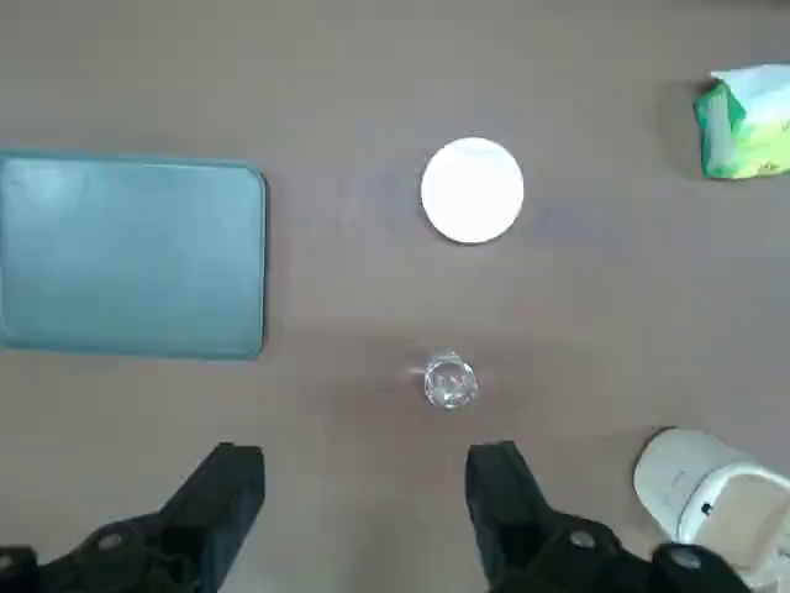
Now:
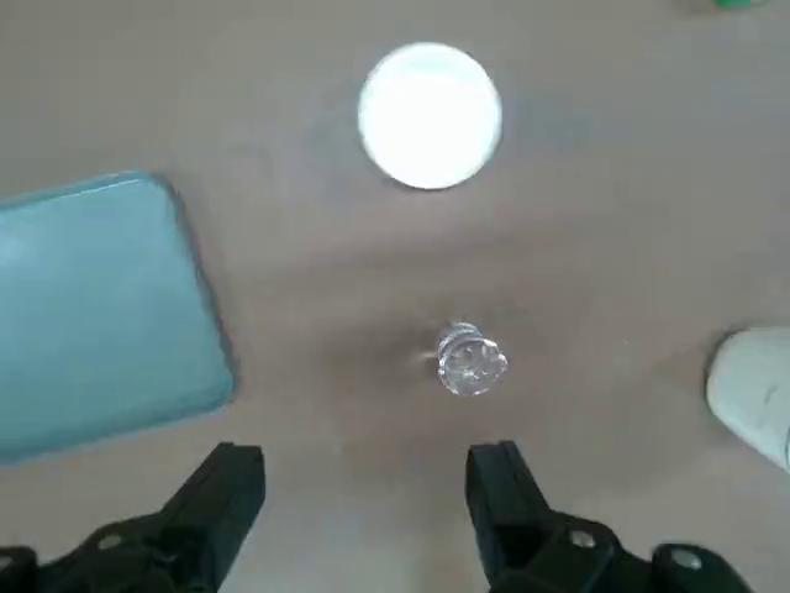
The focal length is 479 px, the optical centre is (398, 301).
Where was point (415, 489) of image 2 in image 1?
[373, 482]
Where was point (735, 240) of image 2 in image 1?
[683, 353]
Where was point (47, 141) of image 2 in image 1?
[189, 126]
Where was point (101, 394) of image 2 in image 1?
[154, 324]
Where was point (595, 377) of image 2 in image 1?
[546, 432]
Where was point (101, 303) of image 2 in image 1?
[182, 253]
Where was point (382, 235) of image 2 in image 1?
[410, 267]
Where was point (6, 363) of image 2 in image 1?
[94, 277]
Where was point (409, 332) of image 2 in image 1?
[407, 349]
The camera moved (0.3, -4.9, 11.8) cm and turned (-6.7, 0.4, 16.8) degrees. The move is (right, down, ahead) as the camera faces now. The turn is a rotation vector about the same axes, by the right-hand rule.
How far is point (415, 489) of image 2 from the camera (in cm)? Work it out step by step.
Same point in image 1: (373, 482)
Lens distortion: small
Corrected for the turn = (373, 482) rotated by (6.7, -0.4, -16.8) degrees = (414, 421)
Shift in y = 421 - 489 = -68 px
Pixels from centre = 421 - 301 = 120 px
Depth = (focal length * move down - pixels from centre * move ahead) / shift = (479 * (-4.9) - 120 * 11.8) / (-68) = (-2347.1 - 1416) / (-68) = -3763.1 / (-68) = 55.3 cm
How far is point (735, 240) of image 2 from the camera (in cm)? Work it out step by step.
Same point in image 1: (683, 353)
Lens distortion: small
Corrected for the turn = (683, 353) rotated by (6.7, -0.4, -16.8) degrees = (674, 214)
Shift in x = 674 - 735 = -61 px
Pixels from centre = 674 - 398 = 276 px
Depth = (focal length * move right - pixels from centre * move ahead) / shift = (479 * 0.3 - 276 * 11.8) / (-61) = (143.7 - 3256.8) / (-61) = -3113.1 / (-61) = 51.0 cm
